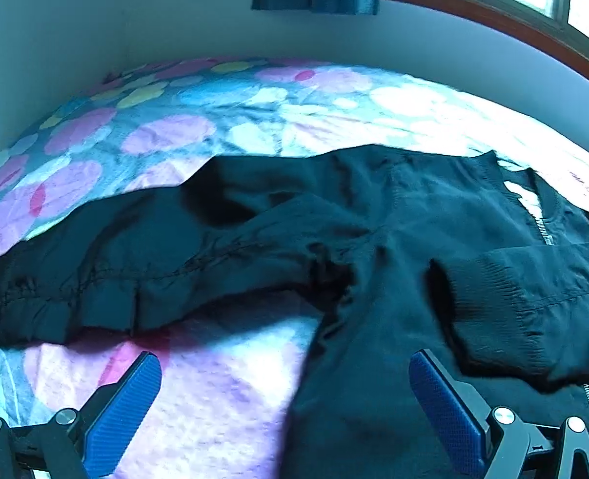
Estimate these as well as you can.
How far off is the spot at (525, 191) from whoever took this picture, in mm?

317 millimetres.

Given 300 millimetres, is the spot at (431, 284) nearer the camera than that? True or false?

True.

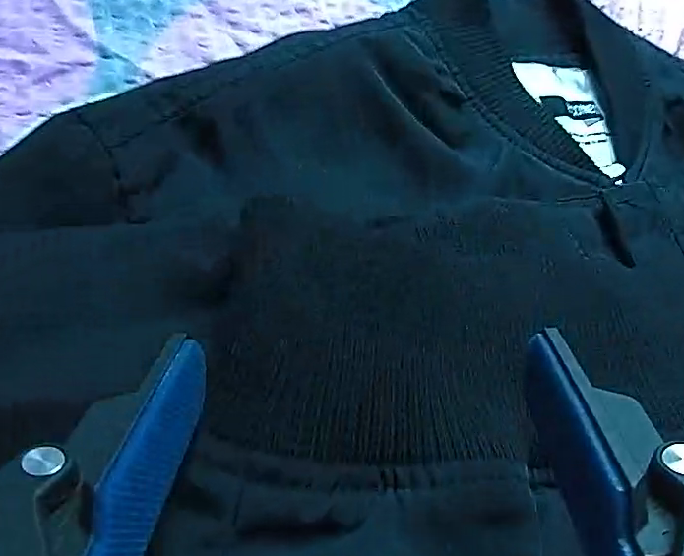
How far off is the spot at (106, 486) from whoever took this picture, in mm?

76 millimetres.

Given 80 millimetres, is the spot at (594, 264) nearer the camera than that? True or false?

False.

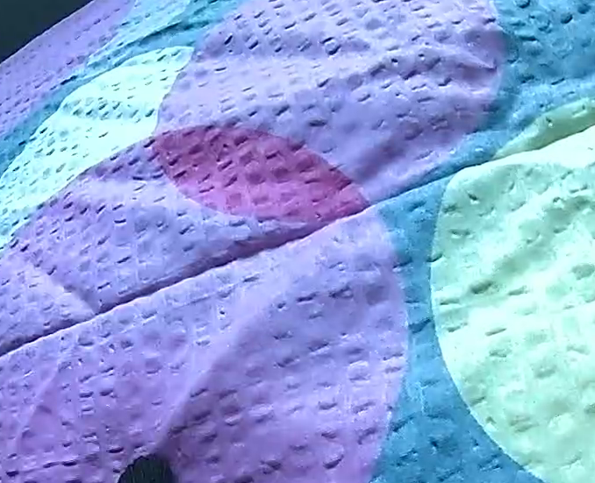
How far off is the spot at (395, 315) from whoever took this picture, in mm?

114 millimetres.

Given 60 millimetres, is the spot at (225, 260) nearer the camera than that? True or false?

False.

